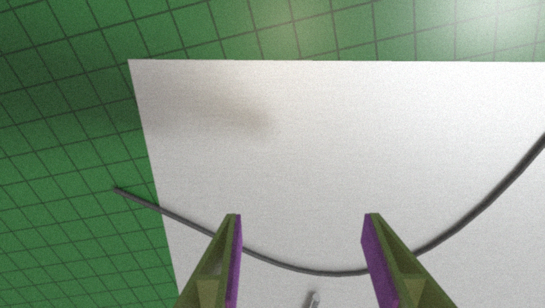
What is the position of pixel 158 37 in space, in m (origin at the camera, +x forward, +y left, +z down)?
(0.162, 0.051, -0.052)

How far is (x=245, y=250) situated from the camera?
228 mm

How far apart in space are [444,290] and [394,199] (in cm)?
9.3

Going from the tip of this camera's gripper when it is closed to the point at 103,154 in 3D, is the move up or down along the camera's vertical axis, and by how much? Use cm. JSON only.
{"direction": "up", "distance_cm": 2.7}

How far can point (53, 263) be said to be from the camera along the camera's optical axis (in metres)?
0.24

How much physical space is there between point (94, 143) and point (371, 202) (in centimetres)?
15.7

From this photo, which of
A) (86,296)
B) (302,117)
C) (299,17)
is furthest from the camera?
(86,296)

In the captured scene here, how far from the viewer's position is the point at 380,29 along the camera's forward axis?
15.7cm

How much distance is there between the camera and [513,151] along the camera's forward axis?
0.612 feet

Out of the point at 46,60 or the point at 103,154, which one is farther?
the point at 103,154

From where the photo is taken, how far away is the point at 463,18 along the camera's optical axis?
0.503ft

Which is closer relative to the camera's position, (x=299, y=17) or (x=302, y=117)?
(x=299, y=17)

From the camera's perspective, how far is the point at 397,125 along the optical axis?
0.18 m

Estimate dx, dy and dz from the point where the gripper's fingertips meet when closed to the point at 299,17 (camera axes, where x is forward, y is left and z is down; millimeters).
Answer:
(25, -1, -86)

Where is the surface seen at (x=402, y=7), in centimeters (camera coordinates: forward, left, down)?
(15.2, -5.5, -6.2)

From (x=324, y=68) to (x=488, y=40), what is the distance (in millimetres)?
72

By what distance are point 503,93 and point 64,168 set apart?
0.23 metres

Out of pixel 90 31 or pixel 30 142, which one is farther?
pixel 30 142

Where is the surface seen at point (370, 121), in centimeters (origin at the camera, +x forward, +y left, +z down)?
(18.0, -4.9, -1.7)

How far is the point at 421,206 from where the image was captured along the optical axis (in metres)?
0.21

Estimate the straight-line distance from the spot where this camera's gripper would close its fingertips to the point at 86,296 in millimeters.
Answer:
214

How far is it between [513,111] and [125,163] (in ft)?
0.66

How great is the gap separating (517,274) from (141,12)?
0.27 m

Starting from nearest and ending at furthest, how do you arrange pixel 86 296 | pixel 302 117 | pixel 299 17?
pixel 299 17, pixel 302 117, pixel 86 296

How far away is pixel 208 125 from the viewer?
184mm

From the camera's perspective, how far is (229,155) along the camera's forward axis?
19.3 cm
